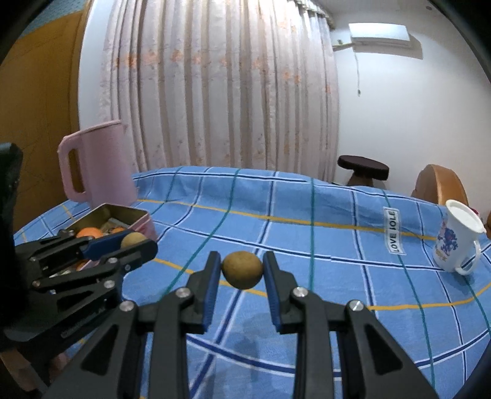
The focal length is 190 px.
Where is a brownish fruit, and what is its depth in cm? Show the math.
Location: (241, 268)
Edges: (228, 255), (256, 283)
Span in pixels = sqrt((256 - 228)**2 + (283 - 255)**2) = 40 px
True span ~ 2.5 cm
Depth = focal length * true span / span in pixels = 190 * 2.5 / 40 = 11.9 cm
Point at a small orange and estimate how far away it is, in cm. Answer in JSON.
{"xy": [94, 232], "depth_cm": 18.5}
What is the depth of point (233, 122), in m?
1.219
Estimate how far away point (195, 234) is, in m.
0.293
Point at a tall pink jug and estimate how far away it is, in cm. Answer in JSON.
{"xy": [104, 165], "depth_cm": 33.3}
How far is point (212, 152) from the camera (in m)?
1.252
